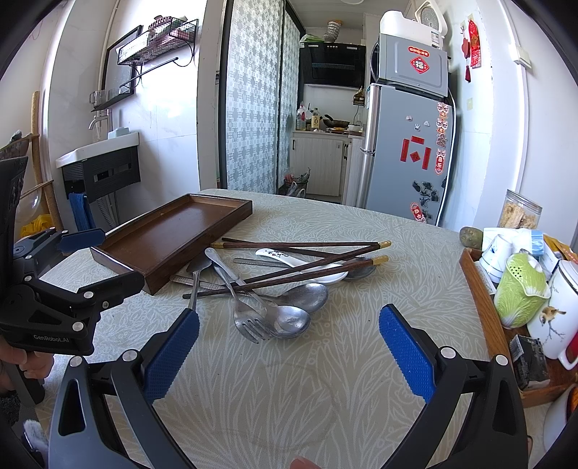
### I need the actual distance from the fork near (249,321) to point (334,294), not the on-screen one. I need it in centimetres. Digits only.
10.2

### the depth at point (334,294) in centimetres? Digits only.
24.7

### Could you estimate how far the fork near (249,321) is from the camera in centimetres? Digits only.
20.2

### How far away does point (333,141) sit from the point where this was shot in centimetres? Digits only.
199.4

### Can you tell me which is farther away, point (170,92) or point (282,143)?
point (282,143)

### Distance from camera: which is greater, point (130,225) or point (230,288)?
point (130,225)

